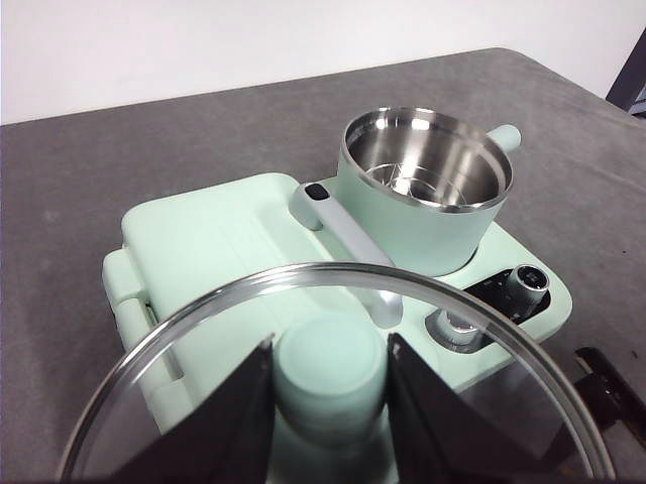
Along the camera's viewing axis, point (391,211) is 37.8 cm out.
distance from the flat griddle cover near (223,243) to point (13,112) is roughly 41.6 cm
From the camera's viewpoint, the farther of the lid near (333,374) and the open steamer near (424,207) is the open steamer.
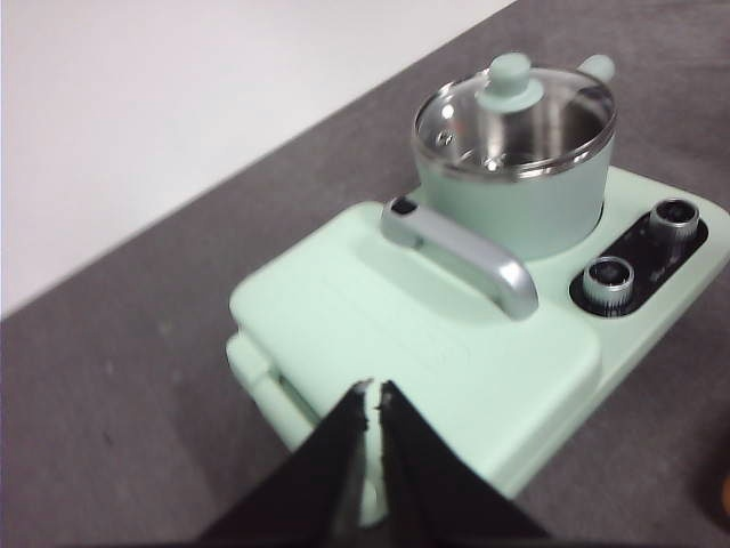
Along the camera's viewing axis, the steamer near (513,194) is 37.8 cm out.
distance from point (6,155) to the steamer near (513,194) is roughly 53.7 cm
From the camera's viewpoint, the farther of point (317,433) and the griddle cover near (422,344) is the griddle cover near (422,344).
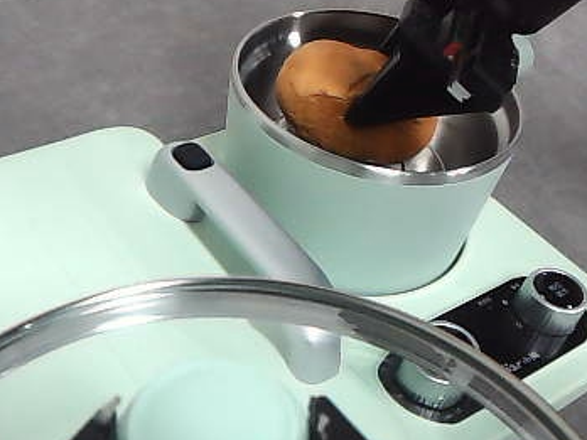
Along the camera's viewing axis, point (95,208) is 39.1 cm out.
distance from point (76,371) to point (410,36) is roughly 22.5 cm
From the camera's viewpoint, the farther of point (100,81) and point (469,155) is point (100,81).
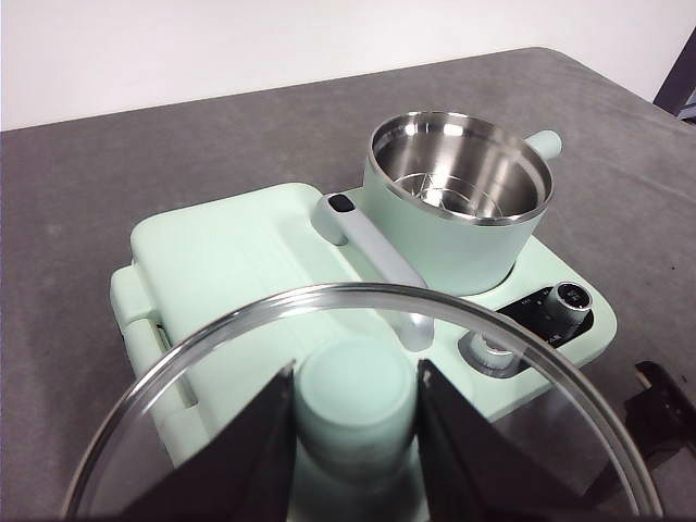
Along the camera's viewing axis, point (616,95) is 90.1 cm out.
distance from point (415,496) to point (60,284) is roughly 42.7 cm
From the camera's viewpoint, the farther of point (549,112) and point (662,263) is point (549,112).
